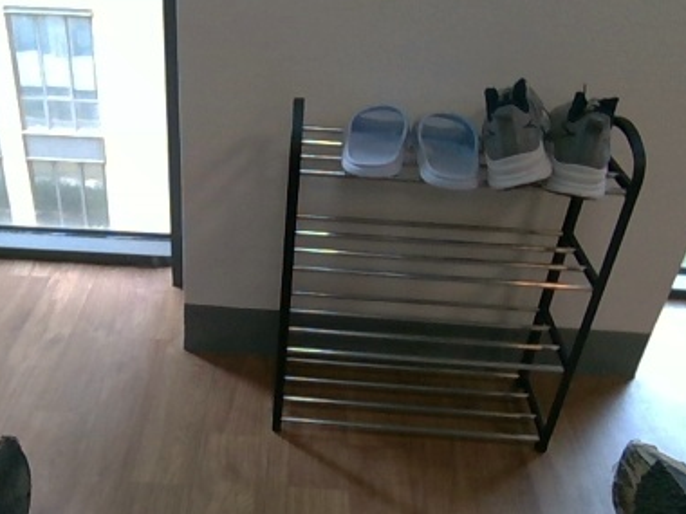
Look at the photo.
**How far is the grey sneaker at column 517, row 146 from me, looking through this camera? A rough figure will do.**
37in.

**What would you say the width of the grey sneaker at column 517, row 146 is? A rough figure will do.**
Something like 3in.

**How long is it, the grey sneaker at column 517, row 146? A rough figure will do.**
Around 5in, longest side.

